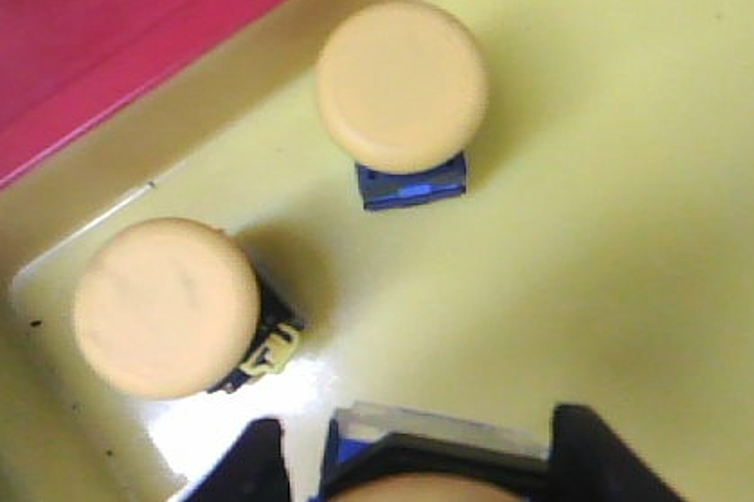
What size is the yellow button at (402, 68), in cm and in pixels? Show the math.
Physical size ≈ 3.7 cm
Edges: (402, 2), (402, 171)
Size in pixels = 171 - 2 = 169 px
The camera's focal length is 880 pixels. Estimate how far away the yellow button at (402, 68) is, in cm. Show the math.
Distance from the camera = focal length × physical size / size in pixels = 880 × 3.7 / 169 = 19.3 cm
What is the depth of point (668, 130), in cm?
26.6
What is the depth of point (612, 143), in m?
0.266
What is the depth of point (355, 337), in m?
0.259
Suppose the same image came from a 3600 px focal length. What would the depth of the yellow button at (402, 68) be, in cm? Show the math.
Distance from the camera = focal length × physical size / size in pixels = 3600 × 3.7 / 169 = 78.8 cm
